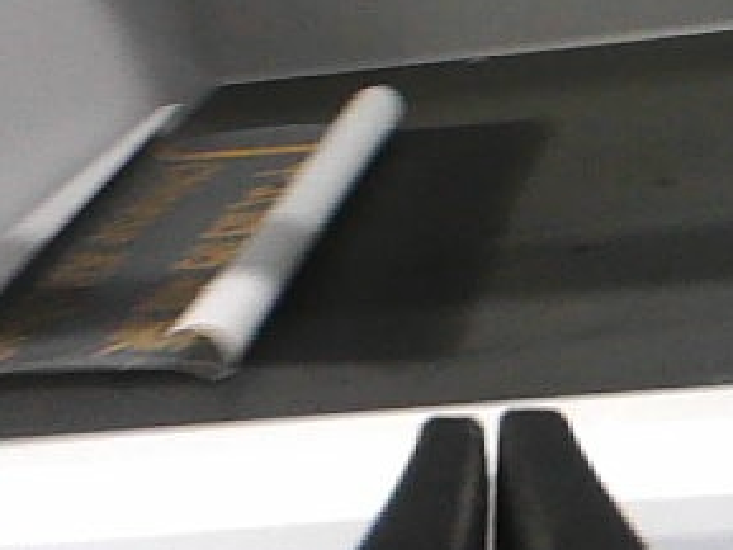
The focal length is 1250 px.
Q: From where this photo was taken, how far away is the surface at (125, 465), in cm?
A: 52.8 centimeters
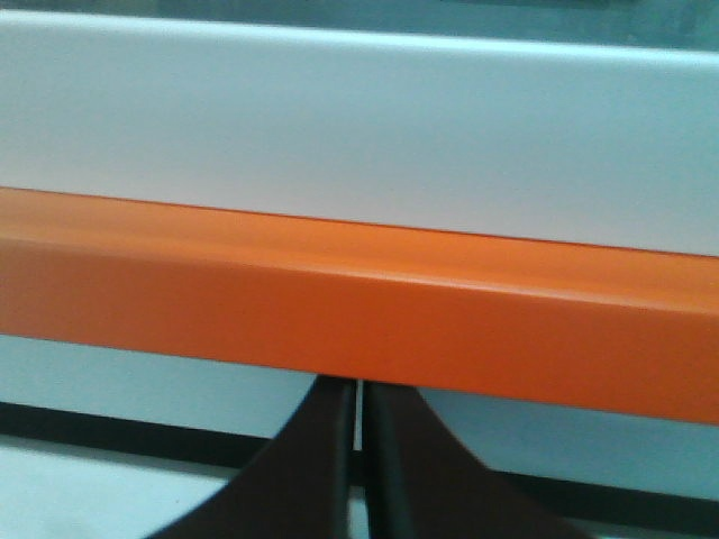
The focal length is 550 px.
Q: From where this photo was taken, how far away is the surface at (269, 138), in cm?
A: 10.8 centimeters
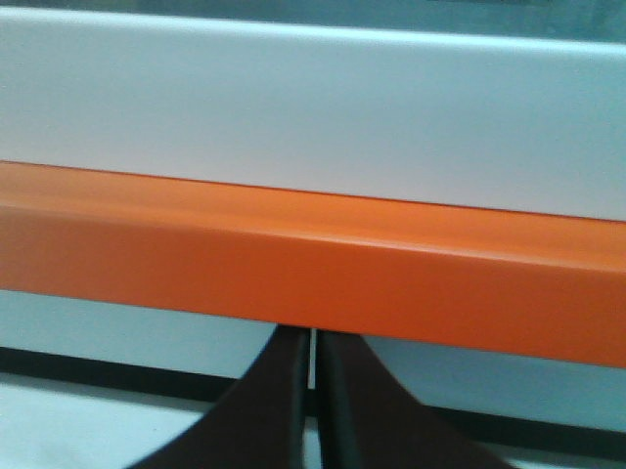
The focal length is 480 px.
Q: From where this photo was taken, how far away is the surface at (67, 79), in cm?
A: 10.9 centimeters
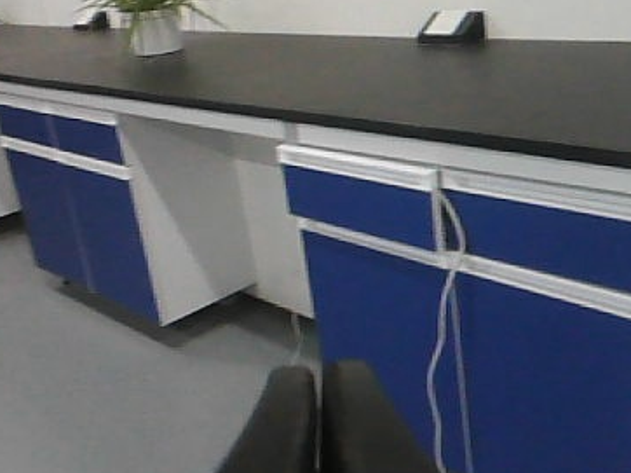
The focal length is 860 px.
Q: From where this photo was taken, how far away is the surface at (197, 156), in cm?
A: 230.8 centimeters
